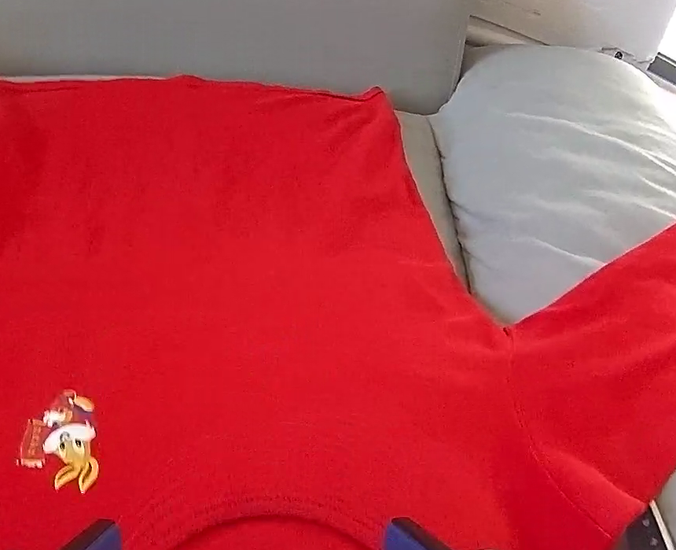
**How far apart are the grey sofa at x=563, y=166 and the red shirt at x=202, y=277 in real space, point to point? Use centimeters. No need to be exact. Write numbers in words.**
thirty-two centimetres

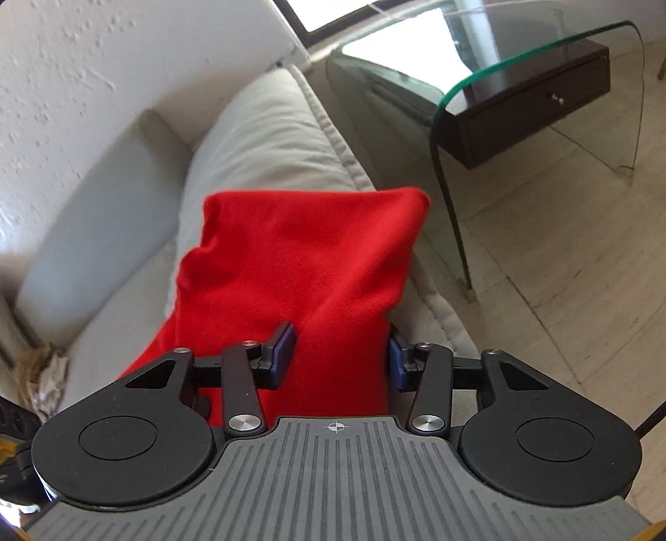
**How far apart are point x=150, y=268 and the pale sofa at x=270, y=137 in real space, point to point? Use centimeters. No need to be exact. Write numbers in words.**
forty centimetres

